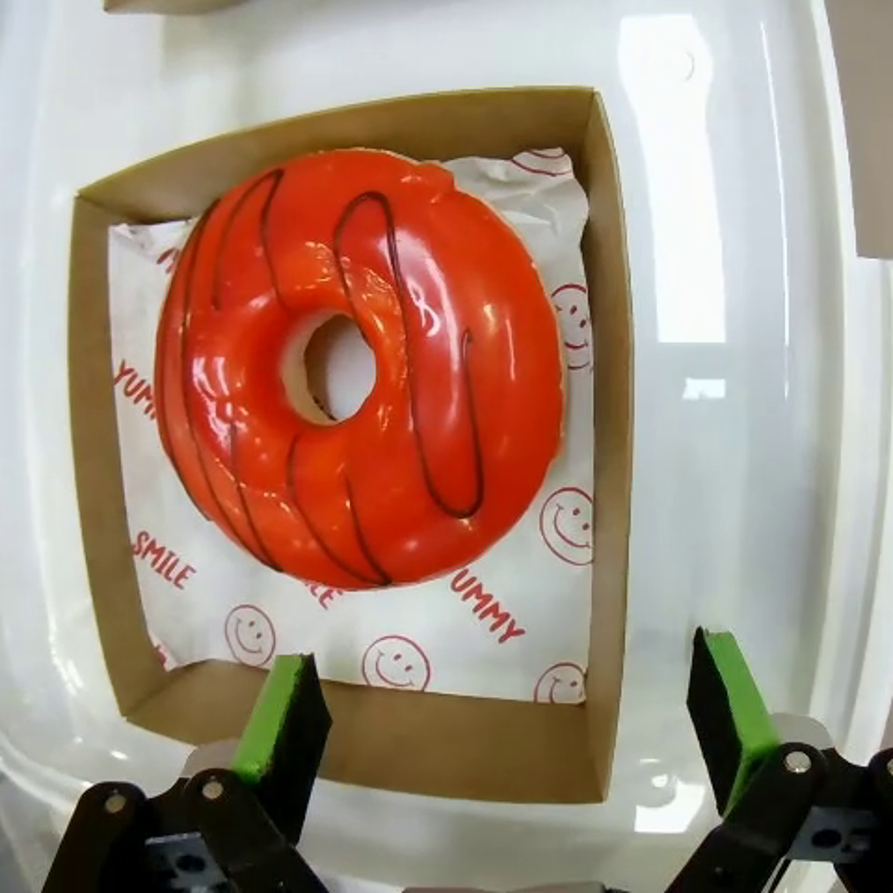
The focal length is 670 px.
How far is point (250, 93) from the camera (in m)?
0.157
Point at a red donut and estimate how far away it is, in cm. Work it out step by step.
Location: (389, 493)
Opposite edges: (339, 150), (375, 586)
Apparent size = √((375 − 339)² + (586 − 150)²) = 437 px
True size ≈ 8.7 cm
Depth = focal length × true size / apparent size = 670 × 8.7 / 437 = 13.3 cm
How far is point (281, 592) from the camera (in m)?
0.173
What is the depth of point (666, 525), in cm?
15.0
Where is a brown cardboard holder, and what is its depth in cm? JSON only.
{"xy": [443, 745], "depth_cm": 15.3}
